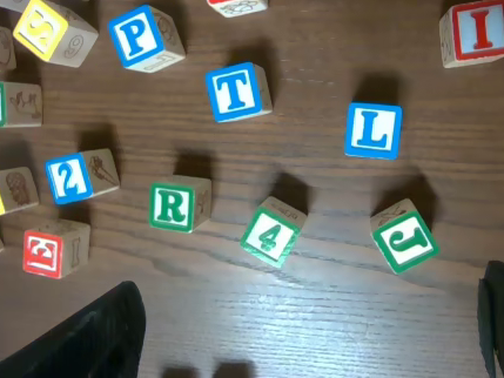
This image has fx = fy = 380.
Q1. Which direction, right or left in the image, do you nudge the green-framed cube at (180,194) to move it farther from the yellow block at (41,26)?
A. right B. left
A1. A. right

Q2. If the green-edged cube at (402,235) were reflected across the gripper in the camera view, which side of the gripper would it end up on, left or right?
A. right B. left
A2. B. left

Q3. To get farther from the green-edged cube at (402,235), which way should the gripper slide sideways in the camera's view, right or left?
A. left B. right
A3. A. left

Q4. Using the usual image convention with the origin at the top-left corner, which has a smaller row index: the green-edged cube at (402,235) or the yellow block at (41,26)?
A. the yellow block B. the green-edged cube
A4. A. the yellow block

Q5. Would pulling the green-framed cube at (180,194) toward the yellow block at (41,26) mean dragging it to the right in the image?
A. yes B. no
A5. B. no

